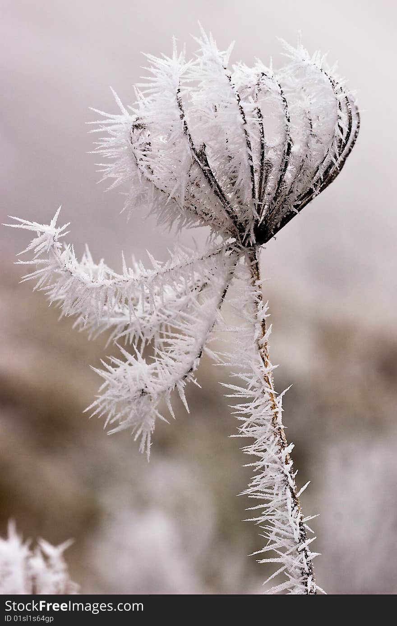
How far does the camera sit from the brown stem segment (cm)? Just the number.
15.2
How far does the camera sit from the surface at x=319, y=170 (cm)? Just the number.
15.3
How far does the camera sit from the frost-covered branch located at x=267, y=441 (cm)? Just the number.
15.2
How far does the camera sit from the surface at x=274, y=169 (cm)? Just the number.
15.3
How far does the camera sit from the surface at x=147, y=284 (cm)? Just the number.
15.3
